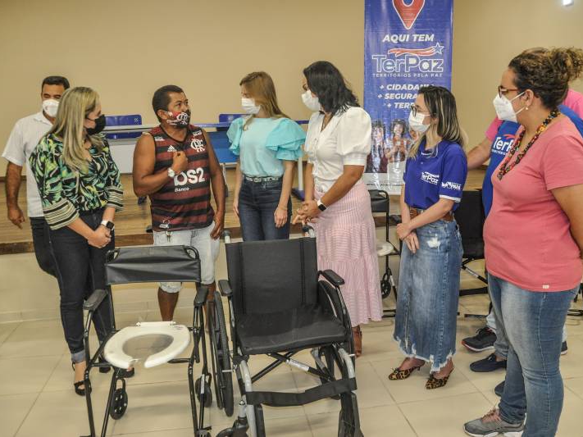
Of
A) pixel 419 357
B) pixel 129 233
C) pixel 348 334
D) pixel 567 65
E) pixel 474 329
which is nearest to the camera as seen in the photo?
pixel 567 65

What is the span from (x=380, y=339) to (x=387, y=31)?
106 inches

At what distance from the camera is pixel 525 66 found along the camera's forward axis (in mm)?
1877

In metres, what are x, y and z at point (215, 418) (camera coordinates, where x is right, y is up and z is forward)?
(-0.38, -1.00, 2.76)

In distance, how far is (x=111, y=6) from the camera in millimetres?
7959

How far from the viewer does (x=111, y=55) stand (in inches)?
319

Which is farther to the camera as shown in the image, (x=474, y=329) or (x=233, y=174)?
(x=233, y=174)

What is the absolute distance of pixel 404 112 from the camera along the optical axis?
4917 millimetres

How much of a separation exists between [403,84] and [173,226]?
8.82ft

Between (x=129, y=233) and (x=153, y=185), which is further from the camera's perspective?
(x=129, y=233)

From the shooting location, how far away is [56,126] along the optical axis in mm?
2749

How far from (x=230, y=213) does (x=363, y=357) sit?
2535mm

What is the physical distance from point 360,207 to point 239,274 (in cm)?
79

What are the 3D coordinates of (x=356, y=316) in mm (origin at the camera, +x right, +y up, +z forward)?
(367, -552, 3113)

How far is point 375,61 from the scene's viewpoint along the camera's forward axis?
4.84 metres

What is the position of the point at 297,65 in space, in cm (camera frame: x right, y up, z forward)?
(9, 233, 836)

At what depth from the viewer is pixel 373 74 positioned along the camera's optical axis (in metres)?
4.87

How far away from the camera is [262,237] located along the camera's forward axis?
3.42 meters

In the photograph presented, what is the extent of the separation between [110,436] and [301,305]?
111cm

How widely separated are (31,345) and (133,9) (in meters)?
5.79

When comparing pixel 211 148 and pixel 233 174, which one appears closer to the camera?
pixel 211 148

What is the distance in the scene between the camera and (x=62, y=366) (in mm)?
3401

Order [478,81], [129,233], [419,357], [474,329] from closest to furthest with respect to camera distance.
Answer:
[419,357] → [474,329] → [129,233] → [478,81]
